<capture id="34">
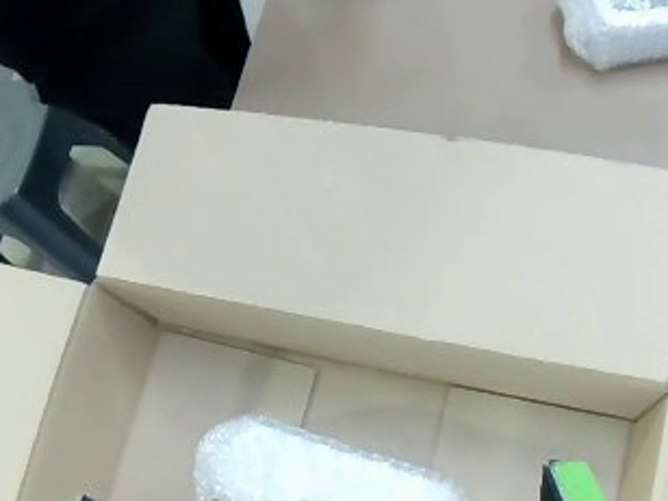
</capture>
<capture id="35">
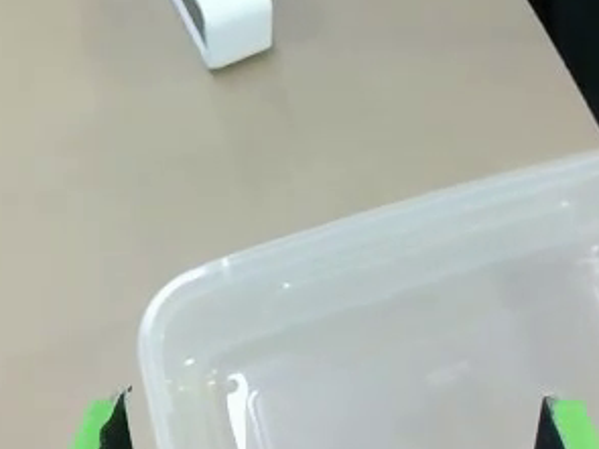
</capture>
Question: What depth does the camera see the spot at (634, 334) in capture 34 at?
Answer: around 39.7 centimeters

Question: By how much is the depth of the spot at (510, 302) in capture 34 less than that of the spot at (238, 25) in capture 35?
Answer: 6.3 centimeters

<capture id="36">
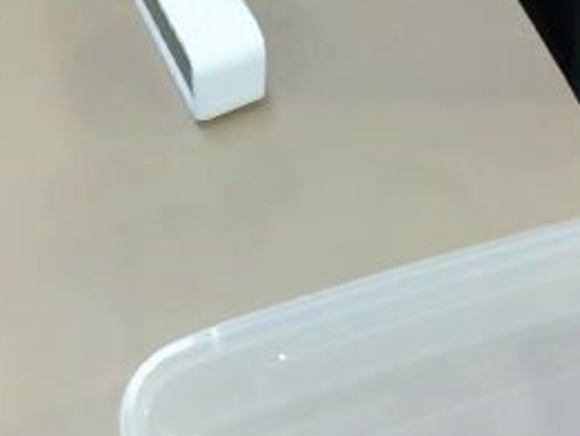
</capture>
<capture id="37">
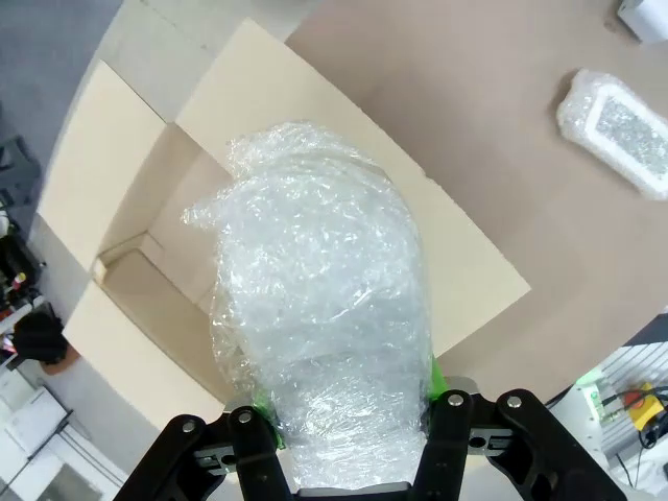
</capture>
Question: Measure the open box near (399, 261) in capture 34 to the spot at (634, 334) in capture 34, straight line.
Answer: around 13.5 centimeters

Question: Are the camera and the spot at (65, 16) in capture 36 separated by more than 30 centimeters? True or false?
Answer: true

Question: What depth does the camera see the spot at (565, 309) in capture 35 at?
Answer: around 44.9 centimeters

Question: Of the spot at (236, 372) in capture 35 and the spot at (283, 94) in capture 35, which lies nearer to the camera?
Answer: the spot at (236, 372) in capture 35

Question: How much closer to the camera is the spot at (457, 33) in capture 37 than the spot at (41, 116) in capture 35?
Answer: 17.8 centimeters

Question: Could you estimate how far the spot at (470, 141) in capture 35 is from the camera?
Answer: around 50.2 centimeters

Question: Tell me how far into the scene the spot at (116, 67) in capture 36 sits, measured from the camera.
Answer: around 55.5 centimeters

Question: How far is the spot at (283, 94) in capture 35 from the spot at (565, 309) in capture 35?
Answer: around 24.3 centimeters

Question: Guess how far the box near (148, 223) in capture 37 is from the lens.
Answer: around 47.7 centimeters

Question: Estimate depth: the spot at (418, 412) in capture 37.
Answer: around 11.2 centimeters

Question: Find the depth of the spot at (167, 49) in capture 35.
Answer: around 53.1 centimeters

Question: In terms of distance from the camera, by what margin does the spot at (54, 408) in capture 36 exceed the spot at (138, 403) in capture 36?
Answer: around 10.2 centimeters

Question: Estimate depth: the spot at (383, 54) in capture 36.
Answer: around 56.2 centimeters

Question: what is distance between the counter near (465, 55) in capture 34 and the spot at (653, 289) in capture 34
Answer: around 27.1 centimeters

